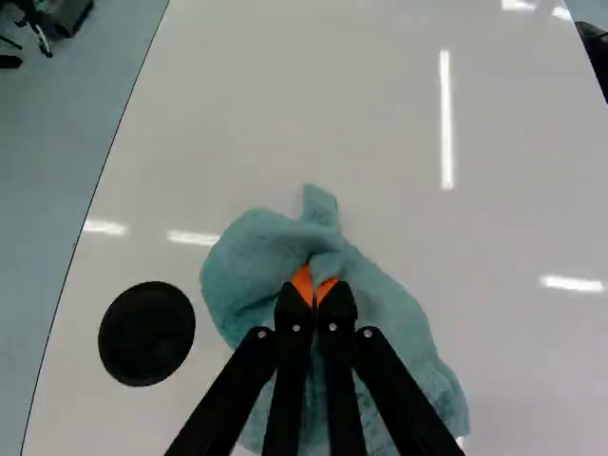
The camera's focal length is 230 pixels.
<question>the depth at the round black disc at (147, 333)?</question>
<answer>20.2 centimetres.</answer>
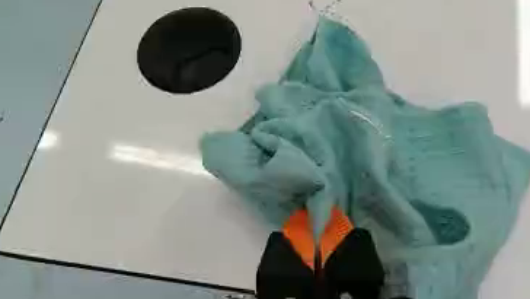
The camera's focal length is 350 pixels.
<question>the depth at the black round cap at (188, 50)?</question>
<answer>29.9 centimetres.</answer>
